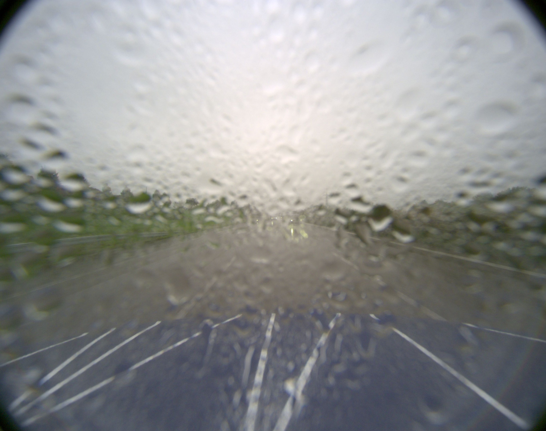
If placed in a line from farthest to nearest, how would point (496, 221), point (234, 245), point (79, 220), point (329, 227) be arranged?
1. point (79, 220)
2. point (329, 227)
3. point (234, 245)
4. point (496, 221)

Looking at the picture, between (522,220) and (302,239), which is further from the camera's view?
(302,239)

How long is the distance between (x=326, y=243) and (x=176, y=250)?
803cm

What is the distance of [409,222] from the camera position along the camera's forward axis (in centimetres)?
1061

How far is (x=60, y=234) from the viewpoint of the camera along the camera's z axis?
42.7 feet

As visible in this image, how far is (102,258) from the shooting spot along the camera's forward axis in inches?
327

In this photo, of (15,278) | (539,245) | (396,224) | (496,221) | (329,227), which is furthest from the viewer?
(329,227)

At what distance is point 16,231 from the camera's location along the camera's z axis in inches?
528

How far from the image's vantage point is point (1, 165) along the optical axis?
25125 mm

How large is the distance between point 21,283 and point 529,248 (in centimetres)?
1414

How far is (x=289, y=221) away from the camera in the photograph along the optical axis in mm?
34447

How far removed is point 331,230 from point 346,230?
1.57 metres

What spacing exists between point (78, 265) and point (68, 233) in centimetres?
949

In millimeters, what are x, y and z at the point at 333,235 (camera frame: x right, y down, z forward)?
(4414, 1359, 14316)

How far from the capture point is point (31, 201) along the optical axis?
25.8m

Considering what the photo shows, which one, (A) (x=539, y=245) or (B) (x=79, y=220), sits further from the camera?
(B) (x=79, y=220)

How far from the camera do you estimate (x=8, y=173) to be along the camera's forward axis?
26.1m

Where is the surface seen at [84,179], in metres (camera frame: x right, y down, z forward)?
(-35.67, -7.22, 36.11)

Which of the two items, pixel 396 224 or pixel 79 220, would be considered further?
pixel 79 220

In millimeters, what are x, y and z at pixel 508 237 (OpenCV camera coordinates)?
(7775, 667, 6351)

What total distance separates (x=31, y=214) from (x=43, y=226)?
865cm

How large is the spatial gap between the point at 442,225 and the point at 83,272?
14.0 m

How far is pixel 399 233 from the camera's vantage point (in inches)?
440
